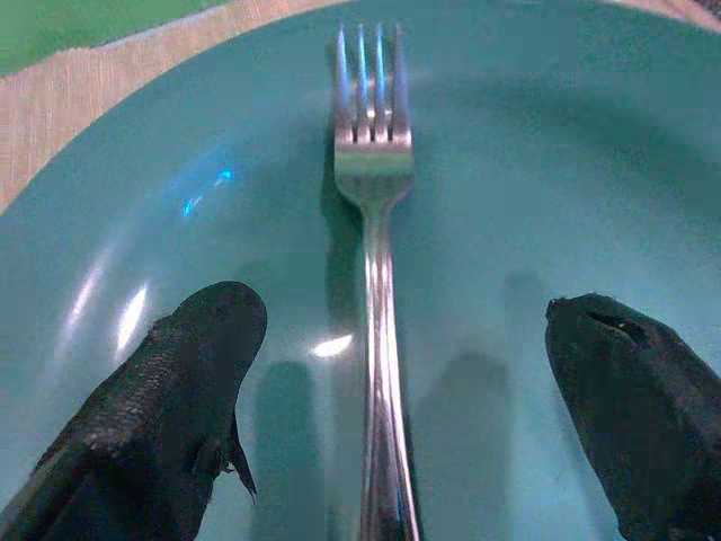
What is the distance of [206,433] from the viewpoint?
74 millimetres

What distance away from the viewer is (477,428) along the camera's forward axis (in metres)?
0.11

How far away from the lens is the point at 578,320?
88 millimetres

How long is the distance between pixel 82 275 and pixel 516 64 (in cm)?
13.7

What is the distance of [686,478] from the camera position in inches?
2.44

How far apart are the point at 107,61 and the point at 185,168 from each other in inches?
3.12

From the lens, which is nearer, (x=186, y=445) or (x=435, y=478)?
(x=186, y=445)

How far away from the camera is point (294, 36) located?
145mm

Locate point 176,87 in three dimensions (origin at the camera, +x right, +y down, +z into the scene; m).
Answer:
(-0.060, -0.058, 0.145)

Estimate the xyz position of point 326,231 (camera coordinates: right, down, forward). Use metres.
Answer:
(-0.011, -0.011, 0.133)

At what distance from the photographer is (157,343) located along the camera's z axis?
0.07m

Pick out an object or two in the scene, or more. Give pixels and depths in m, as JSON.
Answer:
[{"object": "metal fork", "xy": [377, 338], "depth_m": 0.113}]

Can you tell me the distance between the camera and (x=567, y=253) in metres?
0.12

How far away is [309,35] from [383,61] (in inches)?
1.03

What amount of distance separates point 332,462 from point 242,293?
4.4 centimetres

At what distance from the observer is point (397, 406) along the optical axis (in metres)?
0.11

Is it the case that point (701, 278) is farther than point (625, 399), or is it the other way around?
point (701, 278)
